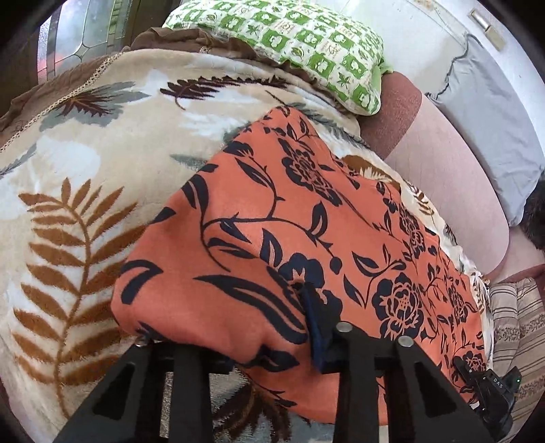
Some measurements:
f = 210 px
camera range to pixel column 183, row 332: 65 millimeters.
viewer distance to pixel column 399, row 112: 341 millimeters.
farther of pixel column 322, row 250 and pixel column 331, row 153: Pixel column 331, row 153.
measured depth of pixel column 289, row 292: 99 millimeters.
